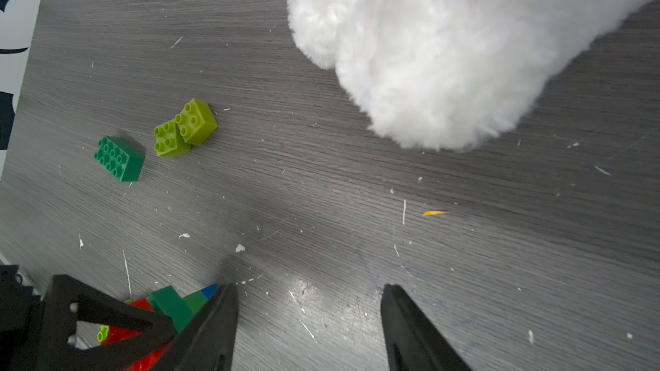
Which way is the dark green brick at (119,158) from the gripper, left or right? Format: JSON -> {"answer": "left"}
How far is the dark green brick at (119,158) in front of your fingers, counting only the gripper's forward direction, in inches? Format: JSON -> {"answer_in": 8.4}
